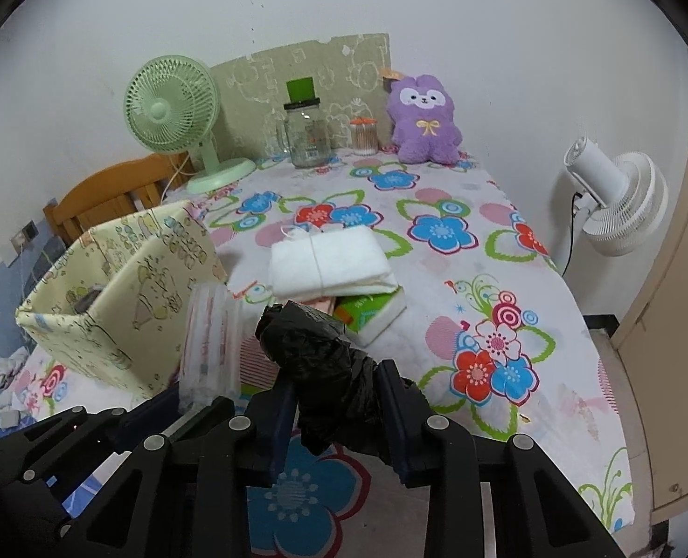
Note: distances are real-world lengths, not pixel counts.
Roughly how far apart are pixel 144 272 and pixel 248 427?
0.532ft

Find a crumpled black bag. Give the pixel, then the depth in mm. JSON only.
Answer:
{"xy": [314, 350], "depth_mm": 106}

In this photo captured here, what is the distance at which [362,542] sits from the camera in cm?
10.4

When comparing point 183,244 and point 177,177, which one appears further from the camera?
point 177,177

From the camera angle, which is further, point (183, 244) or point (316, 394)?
point (183, 244)

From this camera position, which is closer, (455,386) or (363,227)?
(455,386)

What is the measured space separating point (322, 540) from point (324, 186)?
1.512 ft

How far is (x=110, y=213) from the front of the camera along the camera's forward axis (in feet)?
2.553

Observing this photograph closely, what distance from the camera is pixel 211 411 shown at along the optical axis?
0.115 metres

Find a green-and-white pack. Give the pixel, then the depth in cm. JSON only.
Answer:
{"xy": [377, 315], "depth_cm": 20.5}

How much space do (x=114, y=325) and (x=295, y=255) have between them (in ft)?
0.464

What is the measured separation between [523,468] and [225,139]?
81.9 centimetres

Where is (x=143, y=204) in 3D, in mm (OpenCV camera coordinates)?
(-651, -257, 753)

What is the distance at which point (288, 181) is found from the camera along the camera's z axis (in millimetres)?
507

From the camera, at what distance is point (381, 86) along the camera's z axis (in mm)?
543

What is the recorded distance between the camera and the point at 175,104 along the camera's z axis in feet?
1.273

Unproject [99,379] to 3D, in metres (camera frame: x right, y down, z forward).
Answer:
(-0.249, 0.098, 0.199)

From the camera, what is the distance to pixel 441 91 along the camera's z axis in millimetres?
478

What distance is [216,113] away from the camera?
0.451 metres
